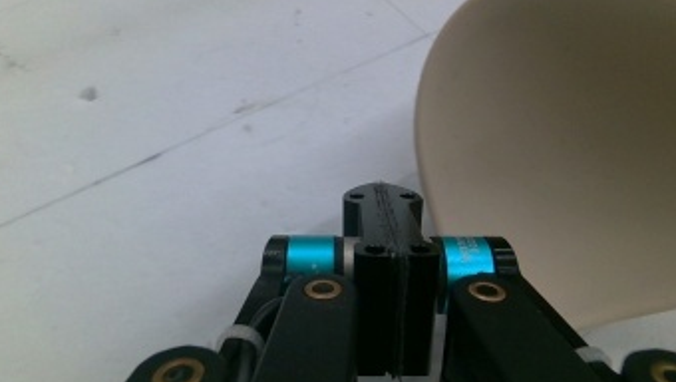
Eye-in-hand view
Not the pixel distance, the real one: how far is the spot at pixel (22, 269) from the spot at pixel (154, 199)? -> My estimate is 3.8 cm.
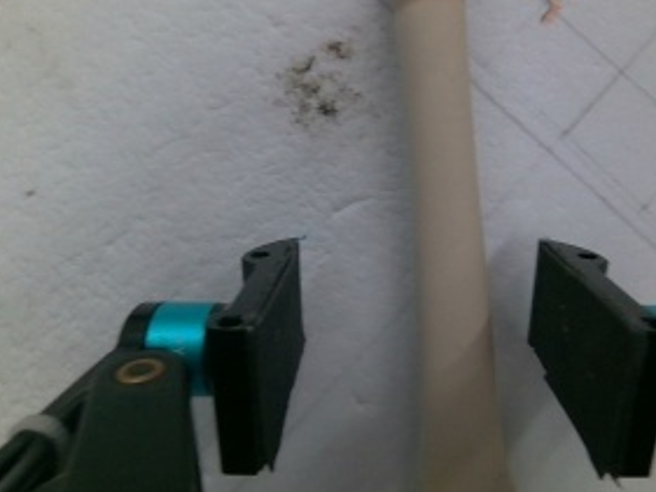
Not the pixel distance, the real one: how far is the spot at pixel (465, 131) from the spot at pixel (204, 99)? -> My estimate is 5.7 cm.
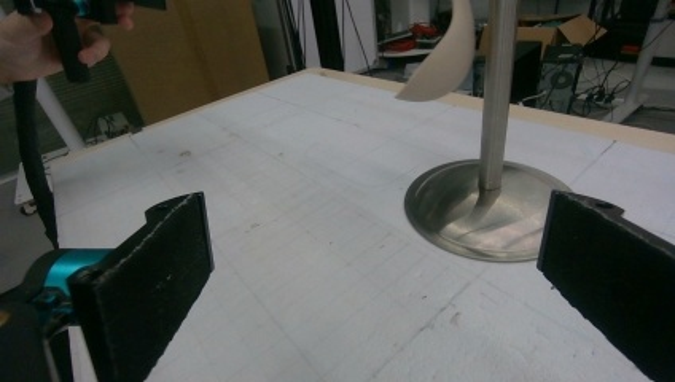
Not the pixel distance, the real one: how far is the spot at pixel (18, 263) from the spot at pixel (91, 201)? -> My estimate is 151.7 cm.
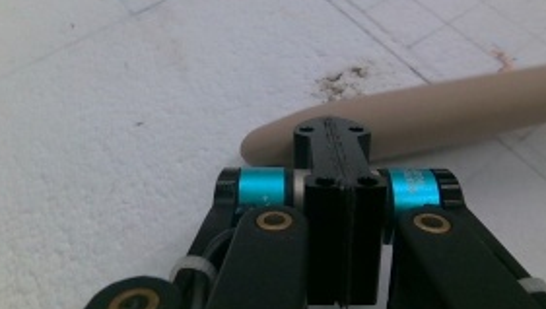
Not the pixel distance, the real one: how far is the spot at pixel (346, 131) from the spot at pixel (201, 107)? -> My estimate is 6.1 cm.
